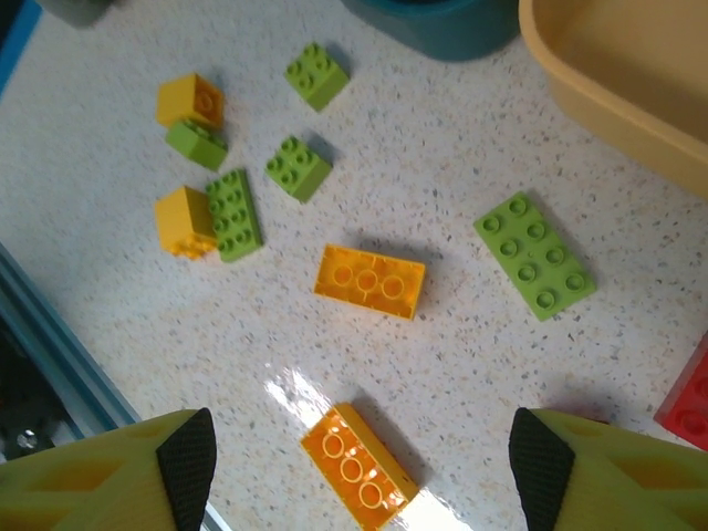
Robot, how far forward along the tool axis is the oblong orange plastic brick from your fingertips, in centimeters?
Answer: 9.3 cm from the fingertips.
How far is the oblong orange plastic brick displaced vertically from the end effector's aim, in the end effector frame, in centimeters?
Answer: It's 12.8 cm down.
